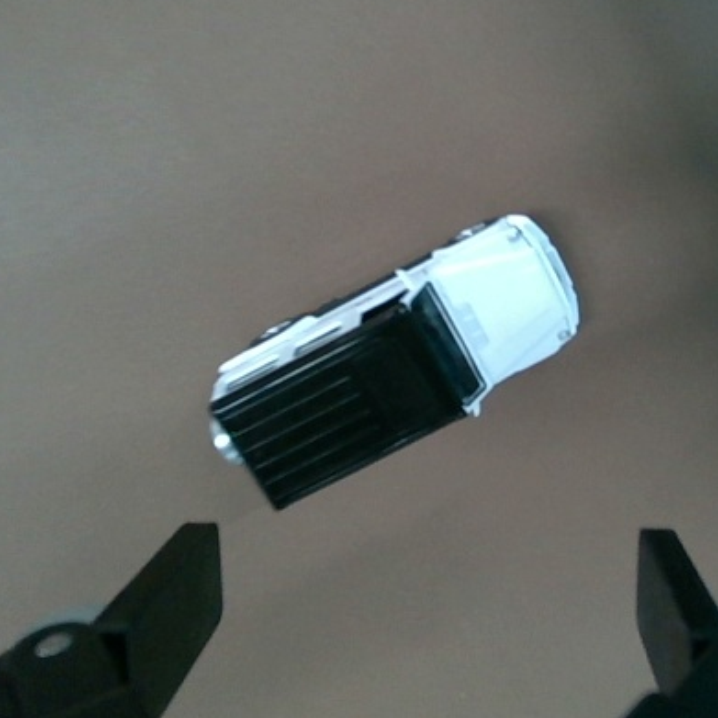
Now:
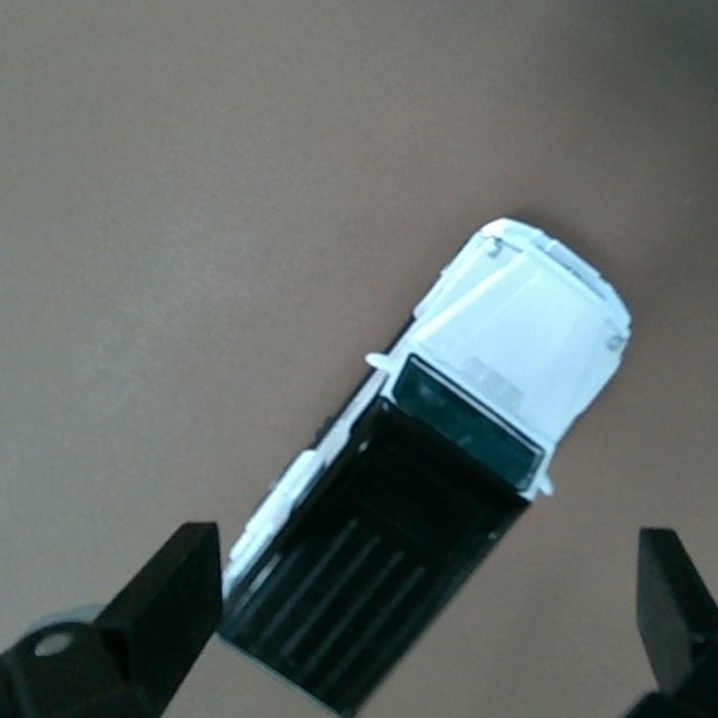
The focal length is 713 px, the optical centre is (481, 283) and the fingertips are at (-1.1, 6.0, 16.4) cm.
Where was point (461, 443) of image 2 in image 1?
[438, 356]
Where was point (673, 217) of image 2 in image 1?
[637, 265]
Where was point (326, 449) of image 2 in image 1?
[336, 321]
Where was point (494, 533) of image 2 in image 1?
[435, 425]
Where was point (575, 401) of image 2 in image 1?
[519, 361]
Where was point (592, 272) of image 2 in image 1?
[568, 280]
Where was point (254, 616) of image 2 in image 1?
[245, 412]
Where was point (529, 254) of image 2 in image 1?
[535, 250]
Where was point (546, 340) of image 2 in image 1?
[520, 313]
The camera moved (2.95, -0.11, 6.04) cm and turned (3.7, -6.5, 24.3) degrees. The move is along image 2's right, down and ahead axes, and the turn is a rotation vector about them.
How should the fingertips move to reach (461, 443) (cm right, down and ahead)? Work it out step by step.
Same point in image 1: (438, 356)
Lens distortion: small
Without the rotation = (438, 356) rotated by (-3.7, 6.5, -24.3) degrees = (561, 396)
Disparity in x = 561 - 461 = 100 px
Pixels from centre = 561 - 481 = 80 px
Depth = (focal length * move right - pixels from centre * move ahead) / disparity = (713 * 2.95 - 80 * 6.04) / 100 = (2103.35 - 483.2) / 100 = 1620.15 / 100 = 16.2 cm
Right of the camera = (x - centre x) * depth / focal length = (461 - 481) * 16.2 / 713 = -0.5 cm
Down from the camera = (y - centre y) * depth / focal length = (443 - 283) * 16.2 / 713 = 3.6 cm
Offset = (right, down, depth) - fingertips = (-0.5, 3.6, 16.2) - (-1.1, 6.0, 16.4) = (0.6, -2.4, -0.2) cm
Would closing now pinch that exact spot? no
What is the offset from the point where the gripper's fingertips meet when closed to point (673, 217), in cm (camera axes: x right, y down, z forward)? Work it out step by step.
Same point in image 1: (637, 265)
Lens distortion: small
Without the rotation = (637, 265) rotated by (-3.7, 6.5, -24.3) degrees = (709, 228)
Disparity in x = 709 - 673 = 36 px
Pixels from centre = 709 - 481 = 228 px
Depth = (focal length * move right - pixels from centre * move ahead) / disparity = (713 * 2.95 - 228 * 6.04) / 36 = (2103.35 - 1377.12) / 36 = 726.23 / 36 = 20.2 cm
Right of the camera = (x - centre x) * depth / focal length = (673 - 481) * 20.2 / 713 = 5.4 cm
Down from the camera = (y - centre y) * depth / focal length = (217 - 283) * 20.2 / 713 = -1.9 cm
Offset = (right, down, depth) - fingertips = (5.4, -1.9, 20.2) - (-1.1, 6.0, 16.4) = (6.5, -7.9, 3.8) cm
Would closing now pinch that exact spot? no
